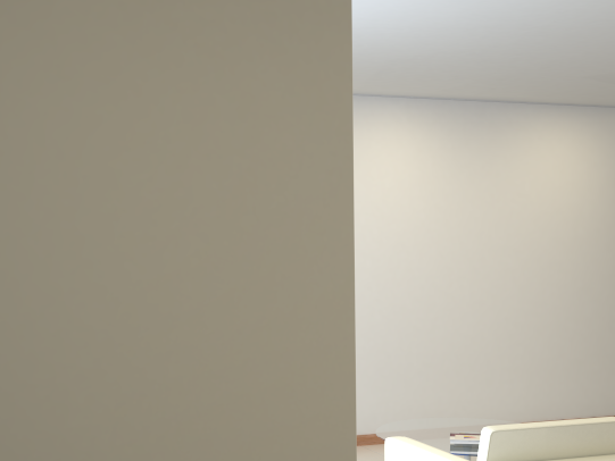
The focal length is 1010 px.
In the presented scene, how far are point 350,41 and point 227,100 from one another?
40 centimetres

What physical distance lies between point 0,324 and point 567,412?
831 cm

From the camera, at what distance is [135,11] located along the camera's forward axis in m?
2.59

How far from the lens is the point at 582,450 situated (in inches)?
196

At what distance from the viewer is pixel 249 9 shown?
2699mm

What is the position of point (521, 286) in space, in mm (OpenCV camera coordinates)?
(2060, 543, 9771)

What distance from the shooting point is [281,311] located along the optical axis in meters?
2.71

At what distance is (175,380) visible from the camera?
2.60 meters

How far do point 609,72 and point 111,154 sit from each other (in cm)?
648

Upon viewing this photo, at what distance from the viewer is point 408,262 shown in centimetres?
934

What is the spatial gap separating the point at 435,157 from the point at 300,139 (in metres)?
6.85

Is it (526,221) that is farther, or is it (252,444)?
(526,221)

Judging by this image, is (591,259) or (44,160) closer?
(44,160)

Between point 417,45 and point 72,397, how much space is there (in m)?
5.05

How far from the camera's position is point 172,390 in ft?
8.53

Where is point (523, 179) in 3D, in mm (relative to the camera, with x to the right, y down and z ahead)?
(2090, -490, 9807)

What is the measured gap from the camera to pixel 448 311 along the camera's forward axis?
9.48 meters

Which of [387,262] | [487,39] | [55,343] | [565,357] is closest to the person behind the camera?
[55,343]

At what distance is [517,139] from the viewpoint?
9.79 meters

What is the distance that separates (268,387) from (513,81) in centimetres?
642

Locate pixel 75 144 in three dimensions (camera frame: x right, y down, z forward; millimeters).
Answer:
(-586, -217, 2526)

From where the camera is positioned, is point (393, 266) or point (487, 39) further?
point (393, 266)

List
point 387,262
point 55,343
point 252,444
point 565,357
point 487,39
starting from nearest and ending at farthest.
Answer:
point 55,343 → point 252,444 → point 487,39 → point 387,262 → point 565,357
